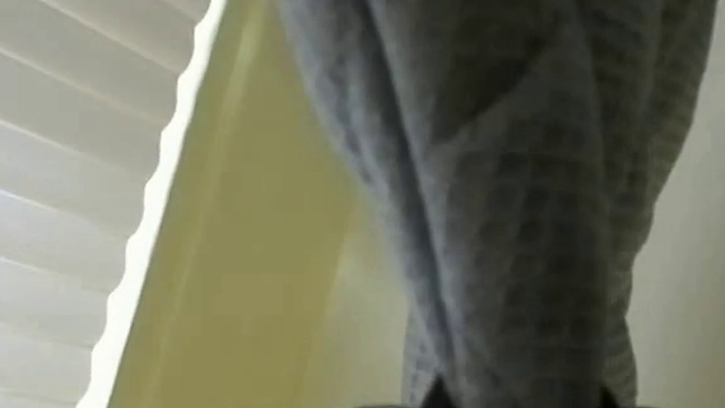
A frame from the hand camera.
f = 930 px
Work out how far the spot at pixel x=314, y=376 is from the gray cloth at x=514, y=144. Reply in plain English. Best guess: 295 millimetres.
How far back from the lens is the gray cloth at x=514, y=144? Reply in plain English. 117 millimetres or so.
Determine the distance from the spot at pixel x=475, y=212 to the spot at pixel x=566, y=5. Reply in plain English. I'd say 28 millimetres.
